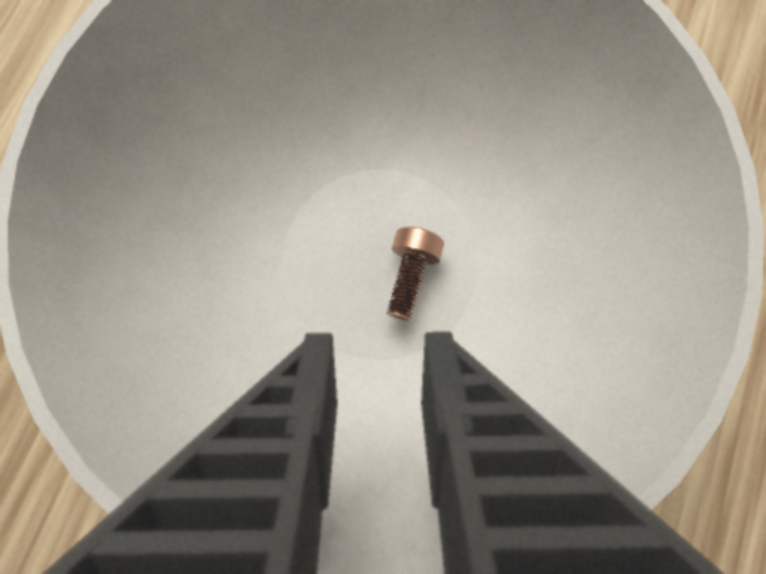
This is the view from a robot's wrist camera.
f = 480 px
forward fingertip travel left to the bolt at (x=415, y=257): 51 mm
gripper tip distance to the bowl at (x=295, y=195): 80 mm
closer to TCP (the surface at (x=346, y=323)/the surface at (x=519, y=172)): the surface at (x=346, y=323)
